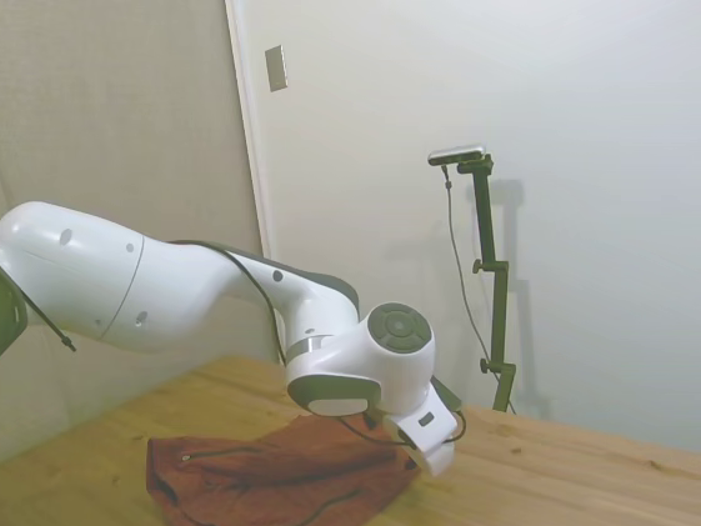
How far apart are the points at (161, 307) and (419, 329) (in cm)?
26.9
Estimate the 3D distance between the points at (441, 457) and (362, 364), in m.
0.196
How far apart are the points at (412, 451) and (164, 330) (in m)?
0.402
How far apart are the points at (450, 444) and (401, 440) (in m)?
0.077
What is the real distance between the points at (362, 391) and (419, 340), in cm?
8.5
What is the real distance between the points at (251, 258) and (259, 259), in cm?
1.1
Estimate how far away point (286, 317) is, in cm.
62.2
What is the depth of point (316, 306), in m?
0.598
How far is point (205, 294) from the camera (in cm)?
46.6
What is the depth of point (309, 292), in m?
0.607
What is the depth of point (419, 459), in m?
0.666
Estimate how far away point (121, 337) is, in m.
0.433
